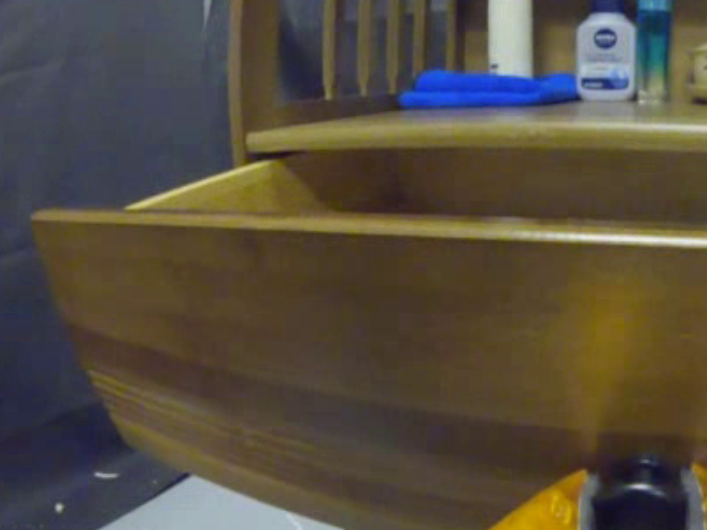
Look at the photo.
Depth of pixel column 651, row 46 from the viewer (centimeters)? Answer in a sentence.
The estimated depth of pixel column 651, row 46 from the camera is 46.3 centimeters.

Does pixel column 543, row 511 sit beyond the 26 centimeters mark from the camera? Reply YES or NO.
NO

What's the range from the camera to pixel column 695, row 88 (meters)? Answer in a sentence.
Pixel column 695, row 88 lies at roughly 0.425 meters from the camera.

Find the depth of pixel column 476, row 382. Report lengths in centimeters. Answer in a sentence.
The estimated depth of pixel column 476, row 382 from the camera is 14.7 centimeters.

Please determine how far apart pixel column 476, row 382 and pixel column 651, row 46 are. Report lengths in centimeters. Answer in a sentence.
Pixel column 476, row 382 and pixel column 651, row 46 sit about 49.1 centimeters from each other.

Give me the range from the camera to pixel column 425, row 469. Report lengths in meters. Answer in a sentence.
In this image, the depth of pixel column 425, row 469 is roughly 0.171 meters.

